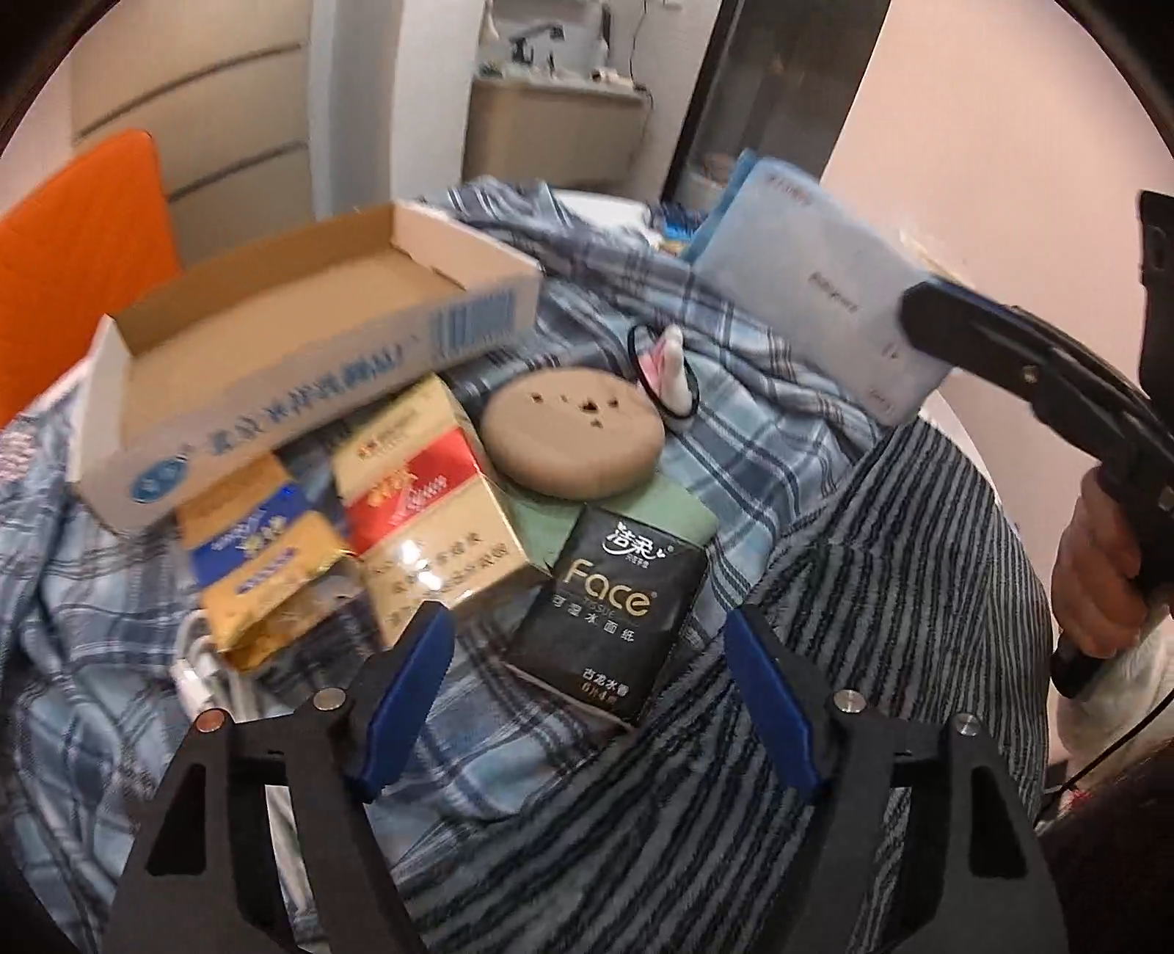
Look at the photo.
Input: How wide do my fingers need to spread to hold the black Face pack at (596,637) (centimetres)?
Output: Approx. 4.6 cm.
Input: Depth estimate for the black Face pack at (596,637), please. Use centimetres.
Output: Approx. 13.8 cm.
